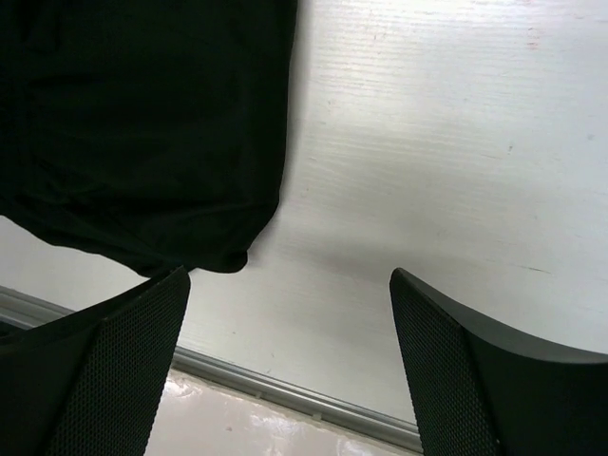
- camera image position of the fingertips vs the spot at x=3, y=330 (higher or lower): higher
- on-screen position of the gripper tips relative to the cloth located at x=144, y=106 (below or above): below
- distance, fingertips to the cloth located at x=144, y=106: 18 cm
